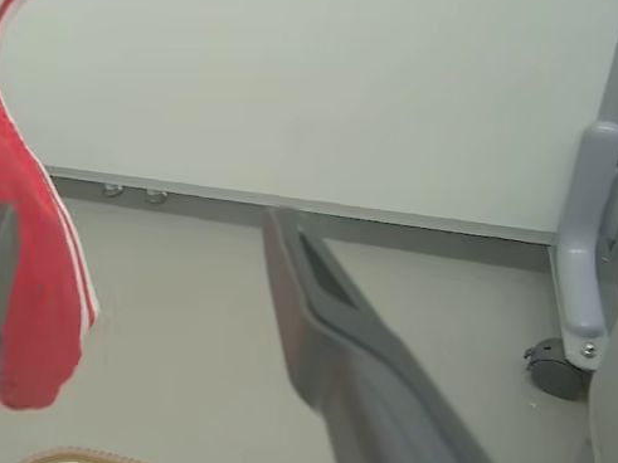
Measure how far the point at x=481, y=274 and the point at x=599, y=262 are from each other.
[A] 9.3 inches [B] 5.4 inches
=> [B] 5.4 inches
Looking from the camera, how much further away is the point at x=481, y=274 than the point at x=181, y=437?
[A] 9.0 inches [B] 6.2 inches [C] 4.2 inches [D] 2.9 inches
=> [A] 9.0 inches
Between the point at x=205, y=139 and the point at x=382, y=16, which is at greater depth?
[A] the point at x=205, y=139 [B] the point at x=382, y=16
=> [A] the point at x=205, y=139
I'm wondering how far the point at x=205, y=139 is from the point at x=382, y=16.
[A] 11.5 inches [B] 7.8 inches
=> [A] 11.5 inches
In terms of distance to the camera, which is greater: the point at x=127, y=435 or the point at x=300, y=146?
[A] the point at x=127, y=435 [B] the point at x=300, y=146
=> [B] the point at x=300, y=146
Please verify whether the lens is less than 60 inches from the point at x=599, y=262.
[A] Yes [B] No
=> [A] Yes
I'm wondering how far the point at x=181, y=437 is from the point at x=300, y=146.
[A] 24.7 inches [B] 10.3 inches [C] 16.0 inches [D] 6.7 inches
=> [C] 16.0 inches
